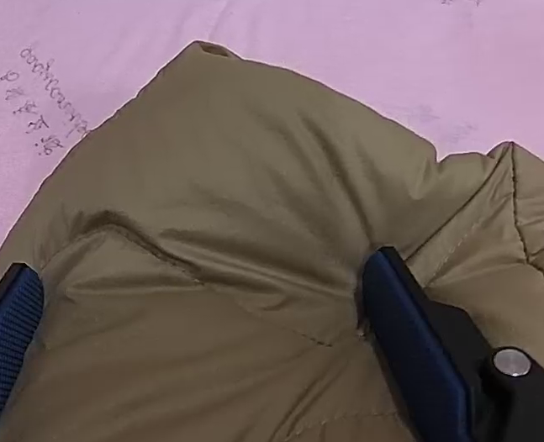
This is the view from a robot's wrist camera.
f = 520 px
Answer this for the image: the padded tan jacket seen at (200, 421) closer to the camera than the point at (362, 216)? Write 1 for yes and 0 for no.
1
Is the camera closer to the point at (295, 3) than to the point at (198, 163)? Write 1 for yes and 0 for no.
0
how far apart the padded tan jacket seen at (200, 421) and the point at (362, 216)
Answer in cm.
5.8
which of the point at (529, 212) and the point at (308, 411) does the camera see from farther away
point at (529, 212)
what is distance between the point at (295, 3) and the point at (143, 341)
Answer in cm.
22.7
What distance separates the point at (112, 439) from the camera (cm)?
9.1
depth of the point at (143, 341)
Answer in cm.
10.3
